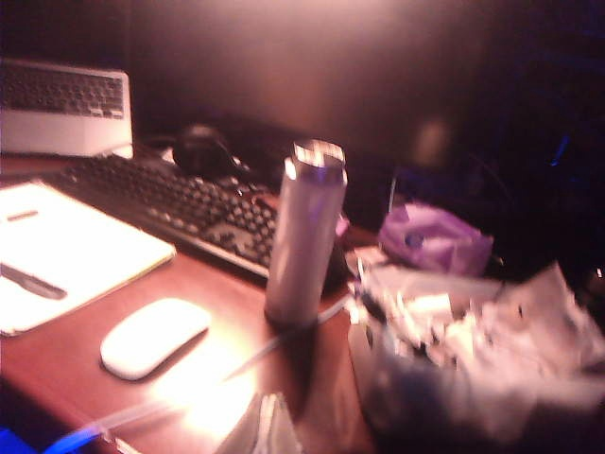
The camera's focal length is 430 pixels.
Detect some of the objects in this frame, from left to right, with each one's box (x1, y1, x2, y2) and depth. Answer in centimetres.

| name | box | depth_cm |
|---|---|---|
| silver laptop | [0, 59, 132, 158] | 84.9 |
| white notebook | [0, 183, 176, 336] | 56.3 |
| pen | [0, 263, 67, 300] | 46.7 |
| black keyboard | [2, 62, 124, 119] | 84.8 |
| black keyboard | [44, 156, 276, 277] | 64.9 |
| white computer mouse | [100, 298, 211, 380] | 42.0 |
| computer monitor | [130, 0, 498, 167] | 69.2 |
| black computer mouse | [173, 124, 251, 180] | 75.7 |
| silver tumbler | [265, 140, 347, 326] | 42.7 |
| crumpled paper | [351, 264, 605, 445] | 36.2 |
| crumpled paper | [378, 203, 493, 276] | 62.4 |

